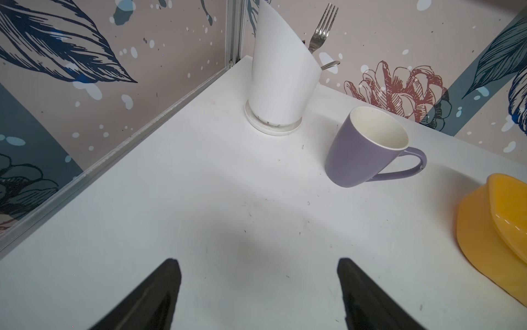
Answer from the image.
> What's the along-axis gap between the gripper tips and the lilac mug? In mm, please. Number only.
146
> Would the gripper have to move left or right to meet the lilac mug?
right
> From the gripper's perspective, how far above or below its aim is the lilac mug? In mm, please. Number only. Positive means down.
-8
